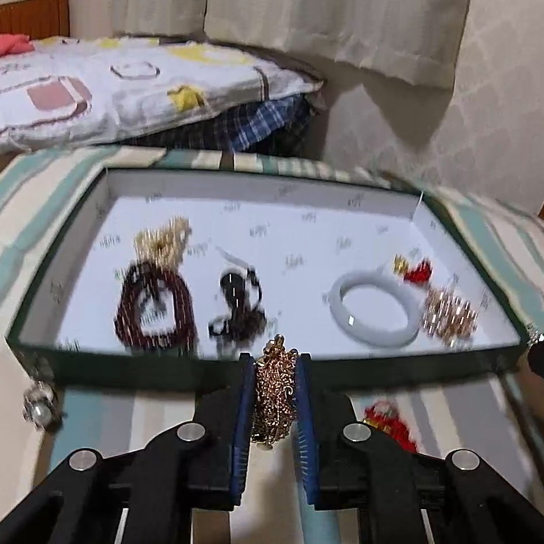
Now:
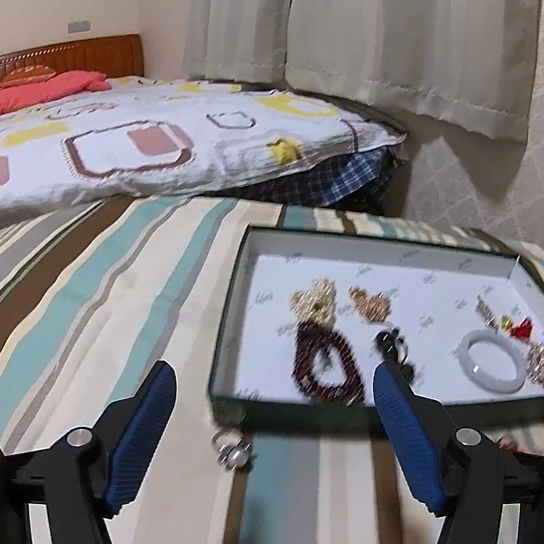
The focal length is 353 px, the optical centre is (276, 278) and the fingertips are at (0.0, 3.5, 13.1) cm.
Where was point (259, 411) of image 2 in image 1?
[74, 364]
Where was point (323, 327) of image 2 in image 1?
[161, 268]
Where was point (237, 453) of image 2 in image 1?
[38, 409]
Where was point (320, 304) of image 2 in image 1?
[163, 244]
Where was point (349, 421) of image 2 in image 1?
[173, 375]
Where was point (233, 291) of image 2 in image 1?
[68, 233]
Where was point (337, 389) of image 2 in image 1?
[164, 338]
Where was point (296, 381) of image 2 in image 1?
[118, 329]
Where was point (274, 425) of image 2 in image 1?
[91, 379]
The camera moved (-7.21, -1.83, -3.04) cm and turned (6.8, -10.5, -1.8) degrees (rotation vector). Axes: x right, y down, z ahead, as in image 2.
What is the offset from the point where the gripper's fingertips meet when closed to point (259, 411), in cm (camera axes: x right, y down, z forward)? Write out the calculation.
Match in image 1: (74, 364)
Lens distortion: too large to triangulate
Estimated depth ≈ 19.0 cm
Right of the camera ≈ -0.9 cm
Down from the camera ≈ 7.6 cm
Offset = (right, down, depth) − fingertips = (-0.9, 7.6, 19.0) − (0.0, 3.5, 13.1) = (-0.9, 4.1, 5.9) cm
Between the fingers? no
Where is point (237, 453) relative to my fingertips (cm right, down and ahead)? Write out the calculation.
Match in image 1: (38, 409)
Lens distortion: too large to triangulate
Estimated depth ≈ 17.7 cm
Right of the camera ≈ -2.1 cm
Down from the camera ≈ 9.7 cm
Offset = (right, down, depth) − fingertips = (-2.1, 9.7, 17.7) − (0.0, 3.5, 13.1) = (-2.1, 6.2, 4.6) cm
Between the fingers? no
